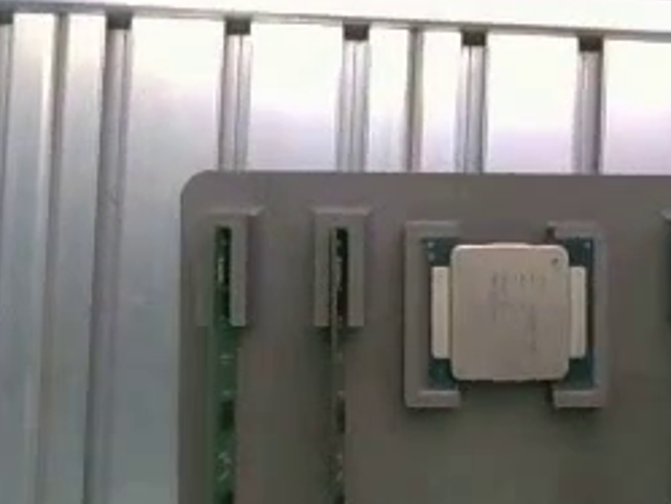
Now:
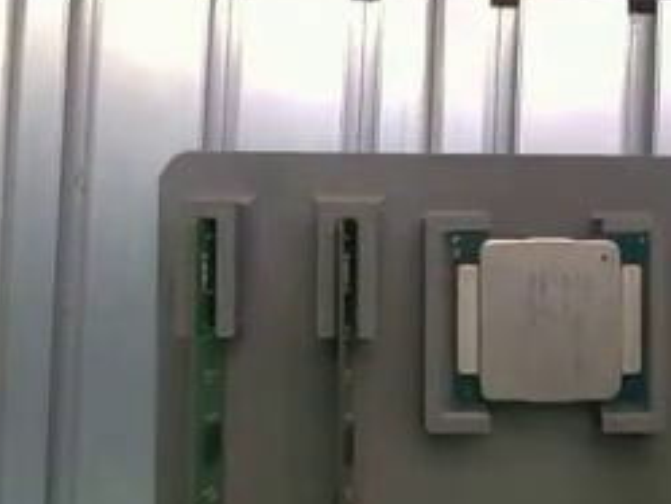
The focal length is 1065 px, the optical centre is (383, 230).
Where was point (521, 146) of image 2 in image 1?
[487, 166]
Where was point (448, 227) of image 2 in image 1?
[425, 234]
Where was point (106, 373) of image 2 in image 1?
[136, 357]
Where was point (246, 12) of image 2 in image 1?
[255, 52]
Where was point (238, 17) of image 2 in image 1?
[248, 56]
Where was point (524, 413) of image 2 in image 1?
[488, 391]
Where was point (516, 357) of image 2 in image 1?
[481, 343]
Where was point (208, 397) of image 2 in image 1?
[224, 377]
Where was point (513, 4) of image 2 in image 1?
[481, 44]
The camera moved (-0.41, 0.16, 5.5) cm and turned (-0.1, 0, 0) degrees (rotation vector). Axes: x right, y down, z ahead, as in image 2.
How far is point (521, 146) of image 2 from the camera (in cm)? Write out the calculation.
Same point in image 1: (487, 166)
Lens distortion: small
Without the rotation = (487, 166) rotated by (0.1, 0, 0) degrees = (487, 164)
Parallax in x = 487 - 521 = -34 px
Pixels from centre = 487 - 383 = 104 px
Depth = (focal length × move right - pixels from centre × move ahead) / parallax = (1065 × (-0.41) - 104 × 5.5) / (-34) = (-436.65 - 572) / (-34) = -1008.65 / (-34) = 29.7 cm
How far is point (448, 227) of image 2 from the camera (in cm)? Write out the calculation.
Same point in image 1: (425, 234)
Lens distortion: small
Without the rotation = (425, 234) rotated by (0.1, 0, 0) degrees = (425, 232)
Parallax in x = 425 - 448 = -23 px
Pixels from centre = 425 - 383 = 42 px
Depth = (focal length × move right - pixels from centre × move ahead) / parallax = (1065 × (-0.41) - 42 × 5.5) / (-23) = (-436.65 - 231) / (-23) = -667.65 / (-23) = 29.0 cm
